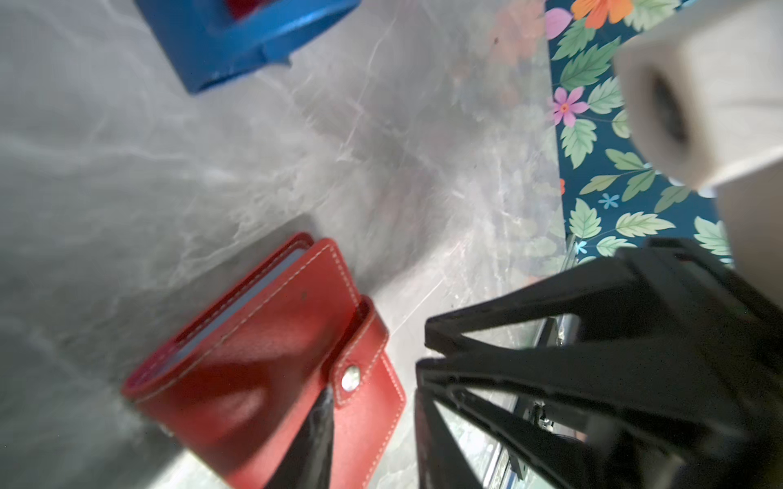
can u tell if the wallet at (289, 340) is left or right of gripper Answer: left
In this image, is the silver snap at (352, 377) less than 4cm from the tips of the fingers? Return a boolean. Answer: true
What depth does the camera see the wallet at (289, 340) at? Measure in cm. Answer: 9.1cm
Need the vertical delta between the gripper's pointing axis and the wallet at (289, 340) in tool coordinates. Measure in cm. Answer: up by 2.0cm
